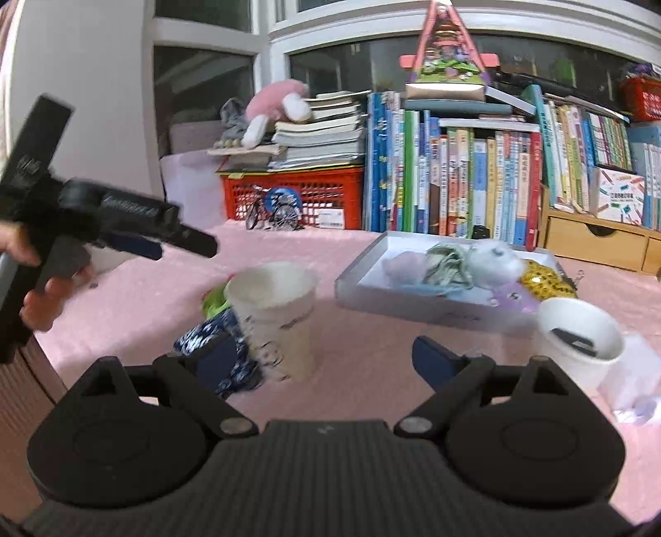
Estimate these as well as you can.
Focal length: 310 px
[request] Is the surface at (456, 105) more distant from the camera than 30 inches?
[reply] No
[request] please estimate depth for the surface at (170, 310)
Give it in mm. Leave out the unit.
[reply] 381
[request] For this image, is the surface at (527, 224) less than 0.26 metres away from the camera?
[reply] No
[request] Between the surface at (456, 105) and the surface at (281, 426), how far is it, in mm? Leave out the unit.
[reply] 609
